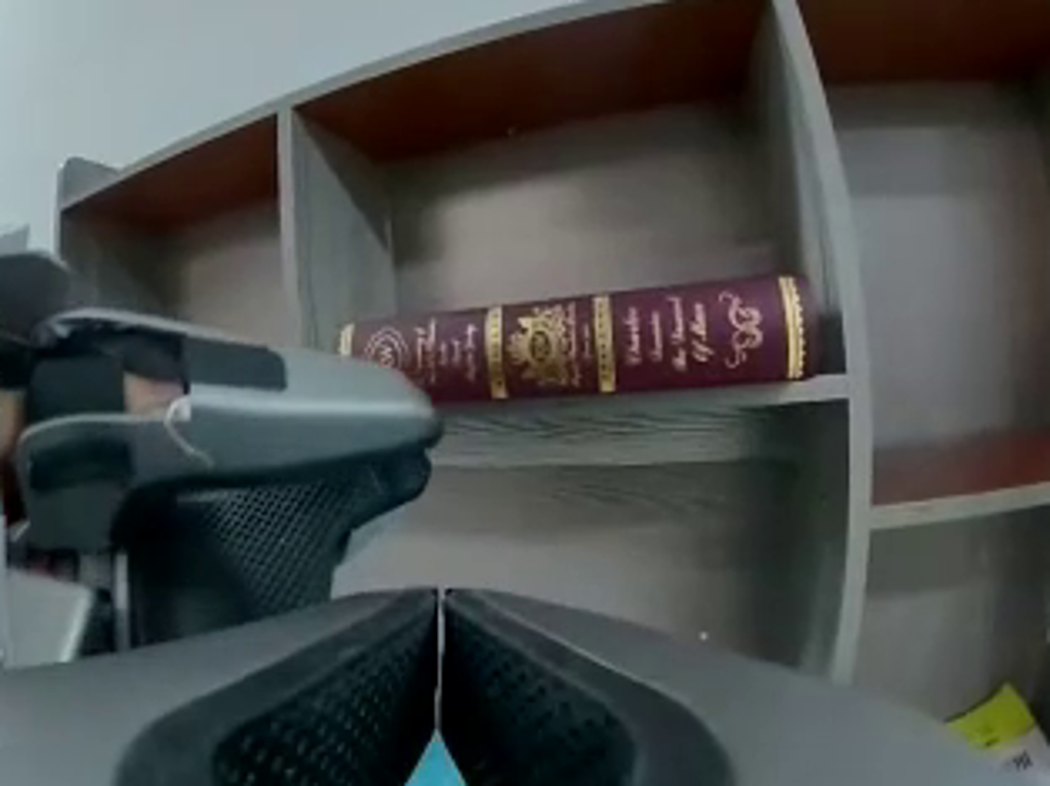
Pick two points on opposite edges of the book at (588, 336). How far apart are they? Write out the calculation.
Real span: about 4.3 cm
Edge pixels: (585, 296), (593, 396)
Apparent span = sqrt((593 - 585)^2 + (396 - 296)^2) = 100 px
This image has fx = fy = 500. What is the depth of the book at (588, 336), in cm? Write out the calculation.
Depth = focal length * real span / apparent span = 500 * 4.3 / 100 = 21.5 cm
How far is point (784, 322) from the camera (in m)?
0.183
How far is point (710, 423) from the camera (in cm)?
32.0
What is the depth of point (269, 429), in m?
0.097
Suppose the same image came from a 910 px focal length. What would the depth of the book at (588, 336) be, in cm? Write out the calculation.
Depth = focal length * real span / apparent span = 910 * 4.3 / 100 = 39.1 cm
